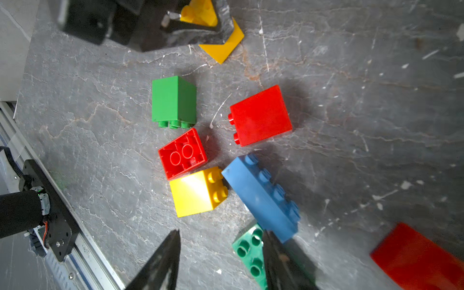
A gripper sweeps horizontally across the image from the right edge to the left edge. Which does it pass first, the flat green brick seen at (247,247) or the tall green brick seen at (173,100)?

The flat green brick

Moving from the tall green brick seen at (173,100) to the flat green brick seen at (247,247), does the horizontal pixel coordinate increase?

Yes

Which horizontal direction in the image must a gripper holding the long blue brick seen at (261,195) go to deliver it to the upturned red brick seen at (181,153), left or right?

Left

